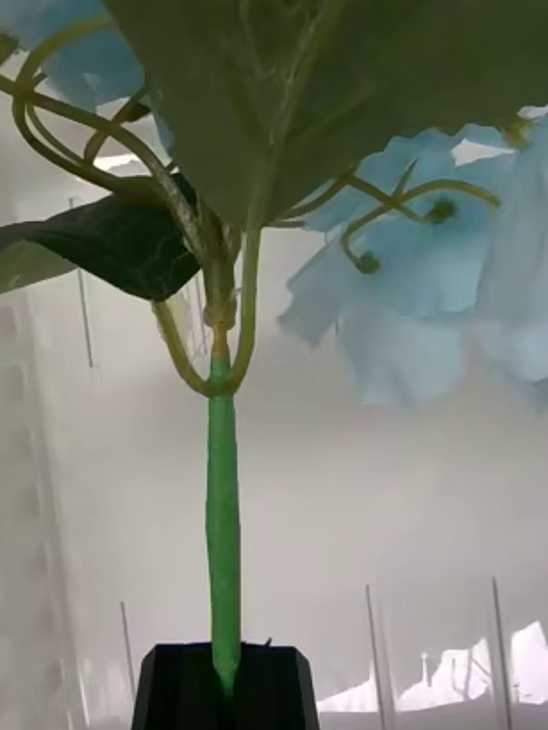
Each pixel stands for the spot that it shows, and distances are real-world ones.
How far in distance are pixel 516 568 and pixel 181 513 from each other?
14.3 cm

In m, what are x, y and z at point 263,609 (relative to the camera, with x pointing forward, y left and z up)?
(0.311, 0.005, -0.106)

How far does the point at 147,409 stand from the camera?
12.05 inches

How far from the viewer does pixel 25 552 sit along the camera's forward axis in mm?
301

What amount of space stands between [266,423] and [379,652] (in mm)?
109

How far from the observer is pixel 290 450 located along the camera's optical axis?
0.303 meters

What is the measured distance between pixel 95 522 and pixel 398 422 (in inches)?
5.53

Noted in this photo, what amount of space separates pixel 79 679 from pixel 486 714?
17.7 cm

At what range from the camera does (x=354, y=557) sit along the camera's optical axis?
0.306 meters

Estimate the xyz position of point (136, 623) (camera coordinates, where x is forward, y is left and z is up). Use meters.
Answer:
(0.317, 0.062, -0.115)

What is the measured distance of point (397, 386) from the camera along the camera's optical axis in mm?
288

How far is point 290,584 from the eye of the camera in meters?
0.309

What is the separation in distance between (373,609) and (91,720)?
138mm

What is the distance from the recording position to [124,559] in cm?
31.4

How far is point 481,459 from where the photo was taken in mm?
298

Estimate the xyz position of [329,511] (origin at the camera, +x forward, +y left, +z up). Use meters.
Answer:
(0.304, -0.023, -0.062)

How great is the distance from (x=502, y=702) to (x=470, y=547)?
0.222ft

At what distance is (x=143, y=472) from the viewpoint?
31.0 centimetres
